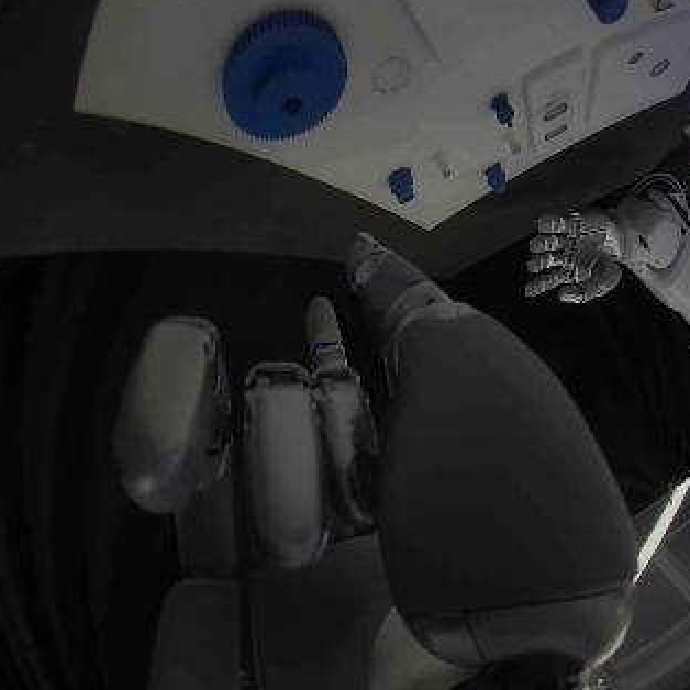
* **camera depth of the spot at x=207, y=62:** 11.4 cm
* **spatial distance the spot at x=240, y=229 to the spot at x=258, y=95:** 15.3 cm
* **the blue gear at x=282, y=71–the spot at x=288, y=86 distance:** 0.8 cm
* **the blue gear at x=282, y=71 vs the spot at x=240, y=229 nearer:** The blue gear at x=282, y=71
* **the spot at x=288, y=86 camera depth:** 11.9 cm
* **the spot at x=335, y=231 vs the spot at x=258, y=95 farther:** The spot at x=335, y=231
